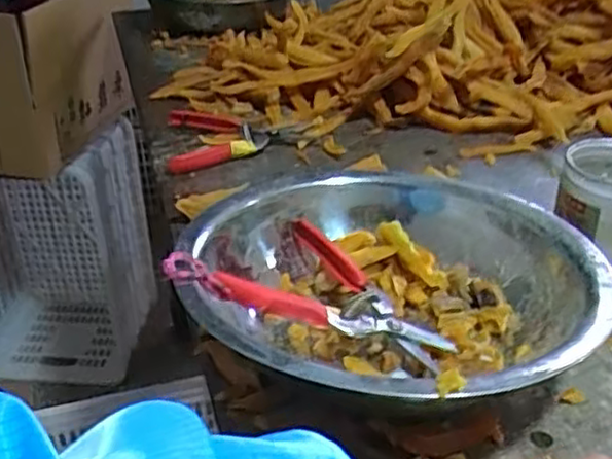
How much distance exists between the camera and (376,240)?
588mm

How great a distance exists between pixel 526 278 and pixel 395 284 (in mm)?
95

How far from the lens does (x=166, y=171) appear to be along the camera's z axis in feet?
2.447

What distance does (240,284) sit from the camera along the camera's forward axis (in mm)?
473

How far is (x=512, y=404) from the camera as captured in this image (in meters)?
0.457

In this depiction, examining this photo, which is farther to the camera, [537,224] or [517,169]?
[517,169]

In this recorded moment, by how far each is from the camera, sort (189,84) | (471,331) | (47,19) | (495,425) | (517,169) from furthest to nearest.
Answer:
(47,19), (189,84), (517,169), (471,331), (495,425)

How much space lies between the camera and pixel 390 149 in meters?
0.798

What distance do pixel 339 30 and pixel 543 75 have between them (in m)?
0.294

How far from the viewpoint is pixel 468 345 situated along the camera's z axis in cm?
49.2

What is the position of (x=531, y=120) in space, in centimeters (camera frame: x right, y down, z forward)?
(25.1, -12.2, 82.0)

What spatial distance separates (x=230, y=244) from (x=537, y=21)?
617 millimetres

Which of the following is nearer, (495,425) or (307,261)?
(495,425)

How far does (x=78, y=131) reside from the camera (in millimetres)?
1285

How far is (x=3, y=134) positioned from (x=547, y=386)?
3.307ft

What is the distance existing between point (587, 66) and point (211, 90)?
0.479m

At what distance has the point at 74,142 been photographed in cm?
128.3

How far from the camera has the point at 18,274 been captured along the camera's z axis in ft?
5.687

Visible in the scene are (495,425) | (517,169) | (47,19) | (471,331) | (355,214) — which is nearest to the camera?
(495,425)

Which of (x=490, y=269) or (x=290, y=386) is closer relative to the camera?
(x=290, y=386)

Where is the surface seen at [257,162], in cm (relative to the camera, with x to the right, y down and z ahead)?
(-5.3, -7.4, 78.0)

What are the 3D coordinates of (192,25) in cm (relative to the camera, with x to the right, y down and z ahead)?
(-18.5, -33.3, 115.2)

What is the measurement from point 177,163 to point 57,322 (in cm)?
108.4
